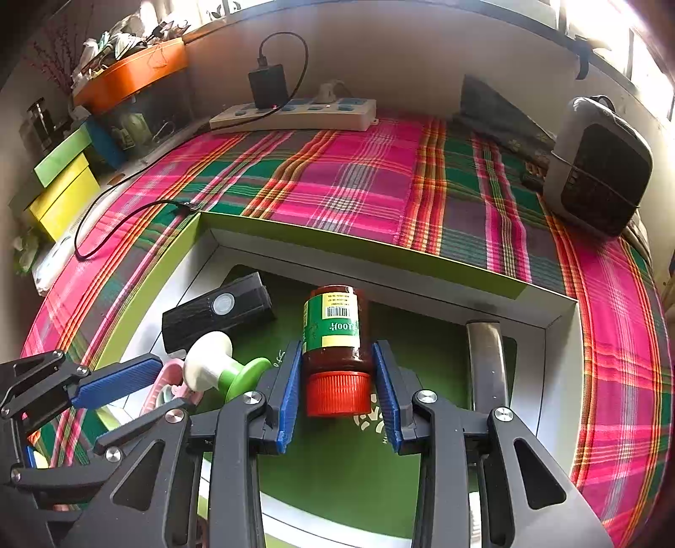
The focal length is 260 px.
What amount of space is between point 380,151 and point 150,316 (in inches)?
10.20

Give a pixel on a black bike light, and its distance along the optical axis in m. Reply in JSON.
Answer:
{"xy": [214, 314], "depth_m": 0.122}

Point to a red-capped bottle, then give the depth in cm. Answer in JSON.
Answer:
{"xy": [336, 345], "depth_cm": 10.1}

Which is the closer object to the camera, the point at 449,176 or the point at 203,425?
the point at 203,425

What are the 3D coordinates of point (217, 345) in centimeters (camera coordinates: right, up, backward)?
(-5.4, -2.9, -10.8)

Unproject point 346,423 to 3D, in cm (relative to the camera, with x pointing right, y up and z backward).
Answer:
(0.5, -6.7, -11.0)

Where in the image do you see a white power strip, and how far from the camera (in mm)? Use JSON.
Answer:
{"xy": [295, 113], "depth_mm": 287}

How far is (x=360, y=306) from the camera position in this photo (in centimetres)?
11.5

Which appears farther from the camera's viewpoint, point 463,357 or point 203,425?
point 463,357

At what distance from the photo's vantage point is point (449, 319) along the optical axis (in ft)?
0.440

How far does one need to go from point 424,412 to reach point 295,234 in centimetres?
10.9

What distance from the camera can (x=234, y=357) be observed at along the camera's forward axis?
13.2 cm

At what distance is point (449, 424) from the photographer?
0.205 feet

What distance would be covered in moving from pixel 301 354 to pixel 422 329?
2.62 inches

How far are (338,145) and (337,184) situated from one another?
0.085 meters

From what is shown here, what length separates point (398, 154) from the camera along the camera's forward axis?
9.64 inches

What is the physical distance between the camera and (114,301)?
16.3 centimetres

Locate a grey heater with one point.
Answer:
(599, 168)

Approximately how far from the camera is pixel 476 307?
12.8 cm

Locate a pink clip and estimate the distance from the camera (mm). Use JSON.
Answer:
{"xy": [162, 385], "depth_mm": 108}

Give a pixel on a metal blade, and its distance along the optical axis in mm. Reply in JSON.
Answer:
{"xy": [484, 363], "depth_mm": 109}

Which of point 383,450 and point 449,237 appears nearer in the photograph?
point 383,450

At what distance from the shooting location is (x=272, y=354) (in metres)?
0.132
